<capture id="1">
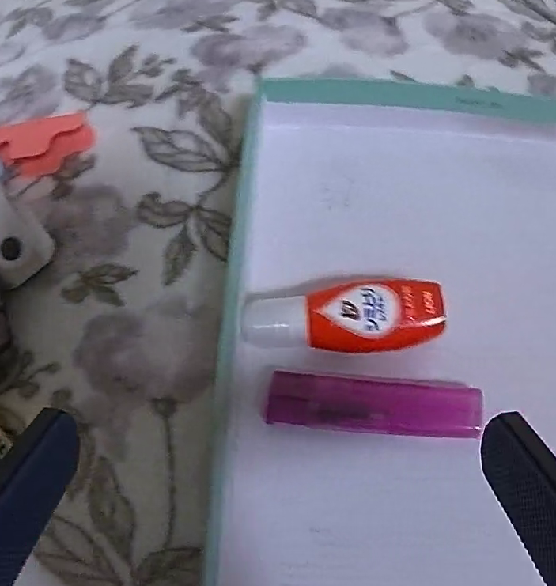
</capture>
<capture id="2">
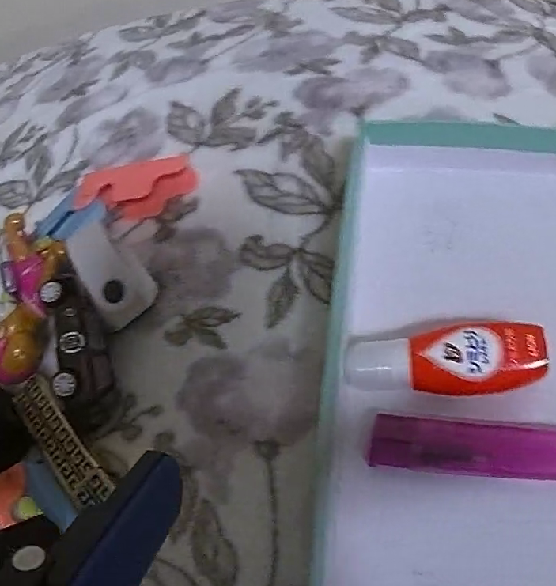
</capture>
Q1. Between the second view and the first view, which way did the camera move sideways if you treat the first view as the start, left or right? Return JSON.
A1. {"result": "left"}

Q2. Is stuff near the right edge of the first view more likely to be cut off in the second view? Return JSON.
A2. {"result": "yes"}

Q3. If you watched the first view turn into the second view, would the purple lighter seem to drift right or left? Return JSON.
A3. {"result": "right"}

